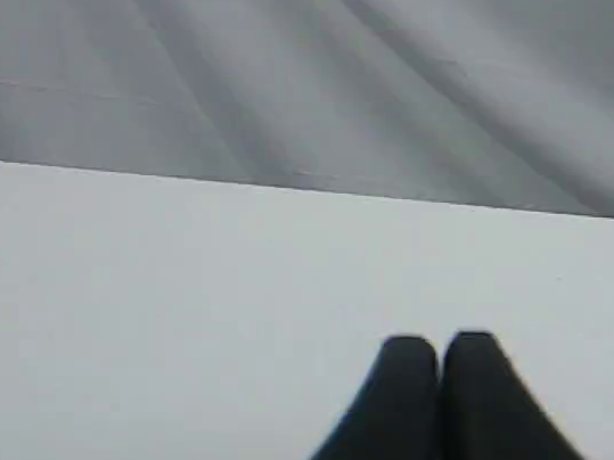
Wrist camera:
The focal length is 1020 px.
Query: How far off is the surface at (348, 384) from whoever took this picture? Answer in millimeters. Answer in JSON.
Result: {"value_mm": 503}
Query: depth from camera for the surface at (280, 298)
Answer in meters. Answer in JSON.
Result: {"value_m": 0.575}
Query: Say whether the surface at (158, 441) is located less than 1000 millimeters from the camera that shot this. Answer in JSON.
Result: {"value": true}
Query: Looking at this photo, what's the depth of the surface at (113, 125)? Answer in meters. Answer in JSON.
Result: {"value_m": 1.277}
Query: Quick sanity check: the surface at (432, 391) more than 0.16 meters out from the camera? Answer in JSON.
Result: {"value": false}
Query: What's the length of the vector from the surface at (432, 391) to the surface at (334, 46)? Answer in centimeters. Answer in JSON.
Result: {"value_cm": 109.0}
